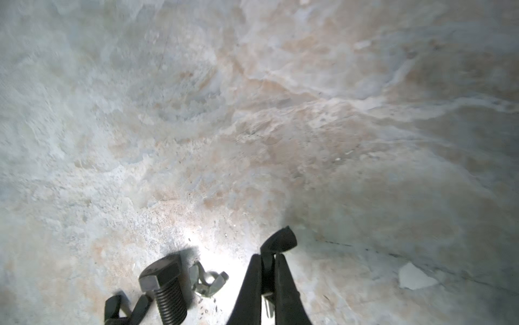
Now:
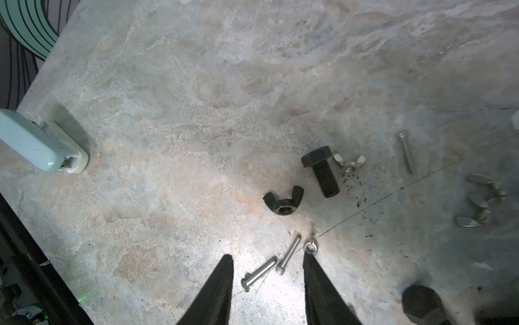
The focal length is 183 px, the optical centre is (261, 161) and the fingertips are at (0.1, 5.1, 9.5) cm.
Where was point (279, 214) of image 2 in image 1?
out of view
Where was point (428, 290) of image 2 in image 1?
out of view
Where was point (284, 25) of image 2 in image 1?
[167, 74]
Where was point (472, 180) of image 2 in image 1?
out of view
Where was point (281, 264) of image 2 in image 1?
out of view
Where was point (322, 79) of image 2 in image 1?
[197, 160]
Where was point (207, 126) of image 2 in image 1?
[65, 188]
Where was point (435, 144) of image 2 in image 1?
[306, 281]
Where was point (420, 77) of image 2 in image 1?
[307, 186]
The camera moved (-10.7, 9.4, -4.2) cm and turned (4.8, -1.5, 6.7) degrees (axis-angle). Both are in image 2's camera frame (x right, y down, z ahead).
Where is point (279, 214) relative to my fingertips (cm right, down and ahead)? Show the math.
Match in image 1: out of view, so can't triangulate
Estimated depth ~ 17.0 cm
Right of the camera ~ 1.7 cm
Down from the camera ~ 4.6 cm
Offset = (right, down, depth) - fingertips = (1.7, 4.6, 17.0) - (0.1, 5.1, 9.5) = (1.6, -0.5, 7.5) cm
If I closed now, would that point be between the fingertips? no
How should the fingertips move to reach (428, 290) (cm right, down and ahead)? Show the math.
Match in image 1: out of view, so can't triangulate
Estimated depth ~ 13.7 cm
Right of the camera ~ 12.6 cm
Down from the camera ~ 9.1 cm
Offset = (right, down, depth) - fingertips = (12.6, 9.1, 13.7) - (0.1, 5.1, 9.5) = (12.5, 4.0, 4.2) cm
If I closed now, would that point be between the fingertips? no
